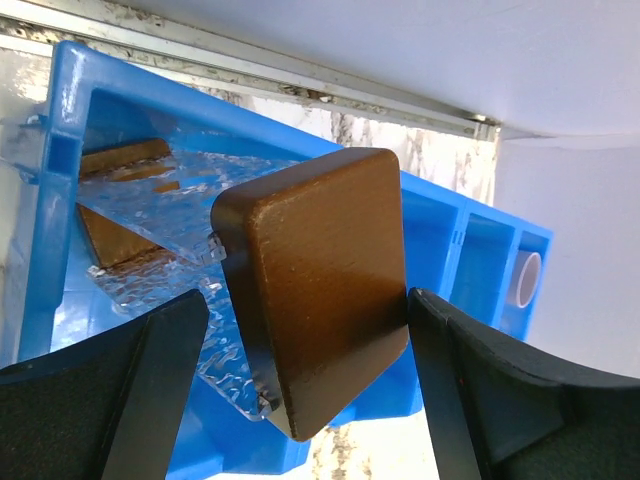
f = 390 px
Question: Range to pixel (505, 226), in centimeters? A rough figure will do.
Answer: Roughly 43 centimeters

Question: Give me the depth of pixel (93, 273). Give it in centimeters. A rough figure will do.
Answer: Roughly 23 centimeters

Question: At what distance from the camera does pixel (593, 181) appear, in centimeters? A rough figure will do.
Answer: Roughly 57 centimeters

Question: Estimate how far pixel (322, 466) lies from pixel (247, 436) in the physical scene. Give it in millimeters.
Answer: Roughly 247 millimeters

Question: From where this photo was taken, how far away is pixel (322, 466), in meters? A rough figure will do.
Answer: Roughly 0.47 meters

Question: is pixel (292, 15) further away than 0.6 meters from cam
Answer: No

